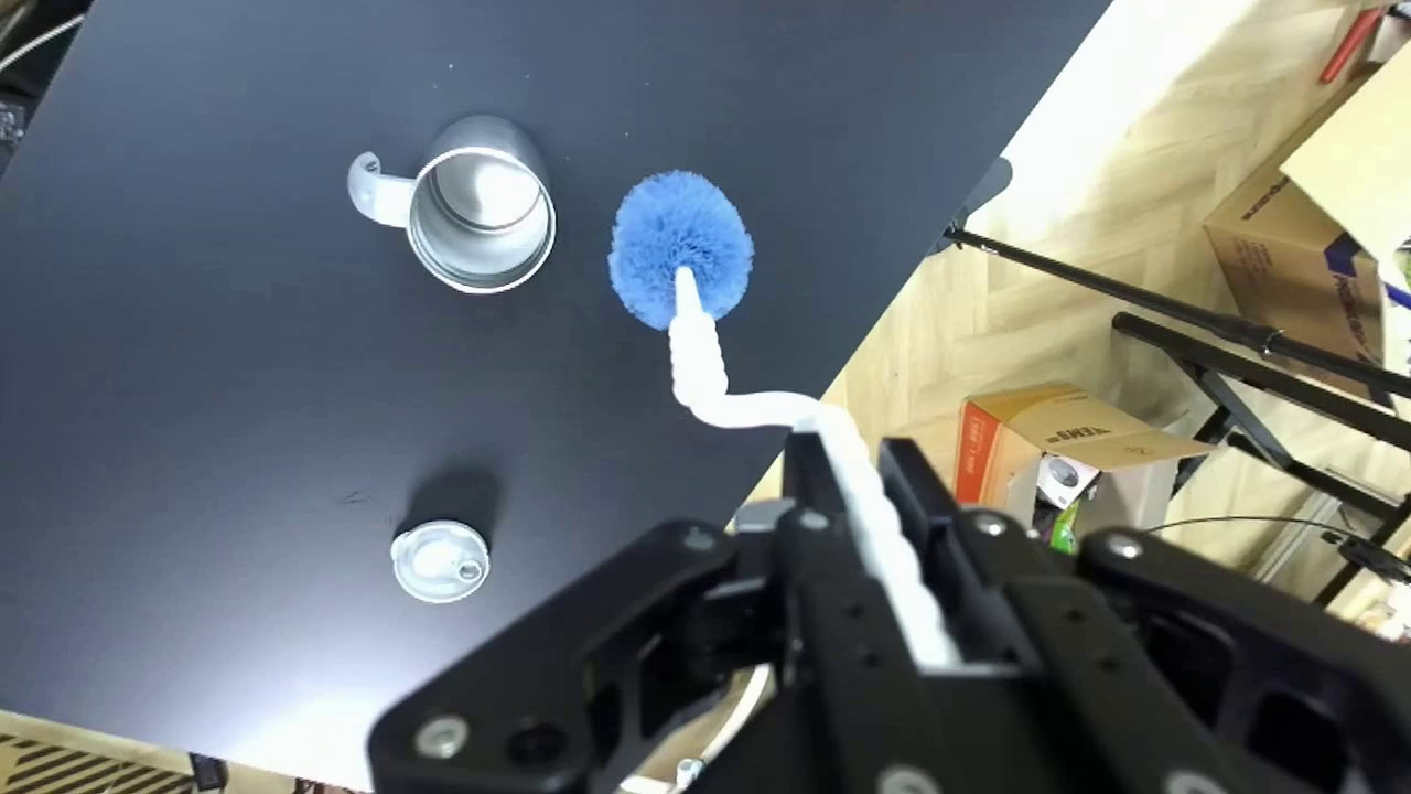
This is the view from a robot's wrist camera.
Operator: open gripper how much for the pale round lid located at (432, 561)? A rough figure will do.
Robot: About 9 cm.
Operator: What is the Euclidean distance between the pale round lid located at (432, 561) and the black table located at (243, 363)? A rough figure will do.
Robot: About 25 cm.
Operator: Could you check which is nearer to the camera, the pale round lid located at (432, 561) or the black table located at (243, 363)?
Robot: The black table.
